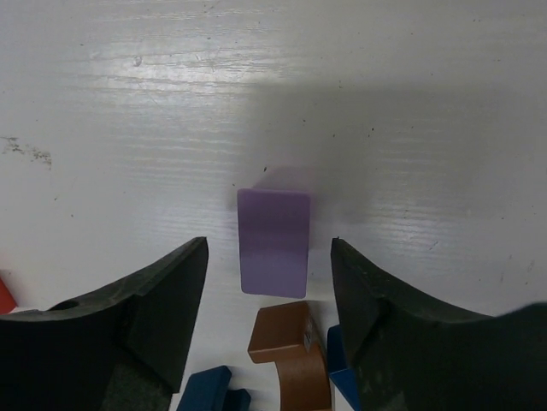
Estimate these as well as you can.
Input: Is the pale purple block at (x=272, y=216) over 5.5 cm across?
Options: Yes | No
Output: No
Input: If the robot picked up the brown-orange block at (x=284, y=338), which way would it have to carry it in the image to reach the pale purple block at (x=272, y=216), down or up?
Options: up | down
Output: up
